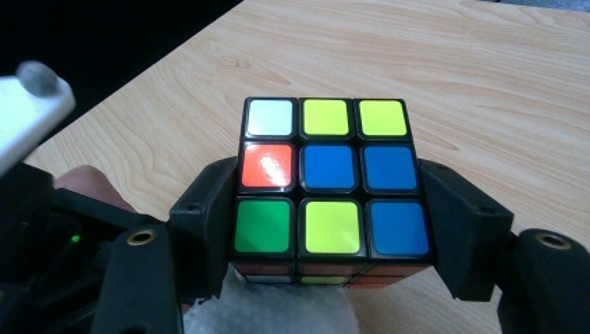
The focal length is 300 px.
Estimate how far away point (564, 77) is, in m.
0.230
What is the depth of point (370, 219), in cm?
7.6
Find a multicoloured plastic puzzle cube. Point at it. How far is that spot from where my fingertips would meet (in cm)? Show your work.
Where the fingertips would meet: at (318, 184), depth: about 11.2 cm
Multicoloured plastic puzzle cube: at (333, 228), depth: about 7.5 cm
Ahead = object depth - fingertip depth = 7.5 - 11.2 = -3.7 cm
Right of the fingertips: about 0.1 cm
Down from the fingertips: about 0.9 cm
Distance = sqrt(ahead^2 + right^2 + down^2) = sqrt((-3.7)^2 + 0.1^2 + 0.9^2) = 3.8 cm
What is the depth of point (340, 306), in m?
0.115
